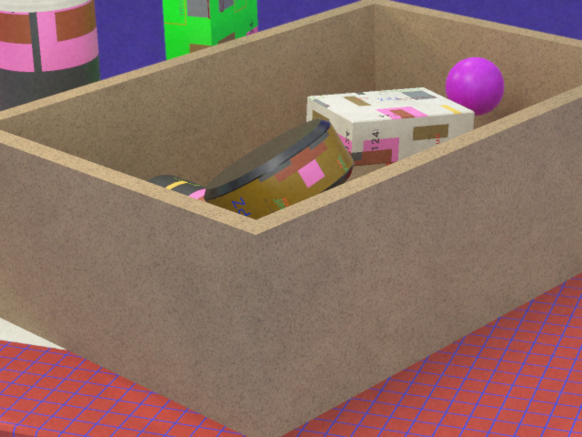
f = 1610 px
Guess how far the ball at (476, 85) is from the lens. Around 107.4 cm.
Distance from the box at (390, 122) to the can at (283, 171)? Around 12.1 cm.
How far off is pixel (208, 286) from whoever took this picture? Around 83.8 cm.
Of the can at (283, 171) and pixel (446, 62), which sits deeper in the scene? Pixel (446, 62).
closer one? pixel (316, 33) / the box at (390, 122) The box at (390, 122).
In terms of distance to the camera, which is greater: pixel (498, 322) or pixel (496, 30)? Pixel (496, 30).
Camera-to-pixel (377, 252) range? Around 87.3 cm.
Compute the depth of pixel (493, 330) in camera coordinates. Around 95.9 cm.
